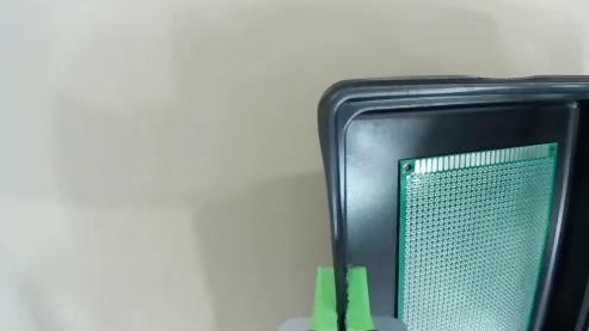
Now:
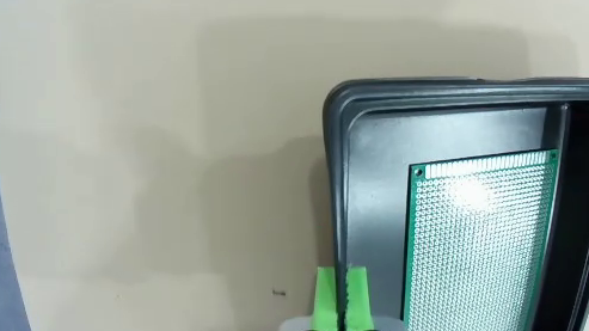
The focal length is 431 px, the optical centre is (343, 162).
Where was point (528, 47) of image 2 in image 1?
[59, 121]
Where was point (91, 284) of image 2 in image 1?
out of view
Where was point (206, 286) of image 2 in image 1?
out of view
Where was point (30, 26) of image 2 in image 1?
out of view
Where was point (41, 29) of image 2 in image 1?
out of view
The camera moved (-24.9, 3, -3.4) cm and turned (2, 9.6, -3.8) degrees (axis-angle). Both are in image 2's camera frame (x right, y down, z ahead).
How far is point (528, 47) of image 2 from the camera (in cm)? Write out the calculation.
Same point in image 1: (59, 121)
Lens distortion: too large to triangulate
Depth by eye ≈ 18.5 cm
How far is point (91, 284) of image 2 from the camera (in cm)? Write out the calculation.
Same point in image 1: out of view, so can't triangulate
Depth by eye ≈ 14.6 cm
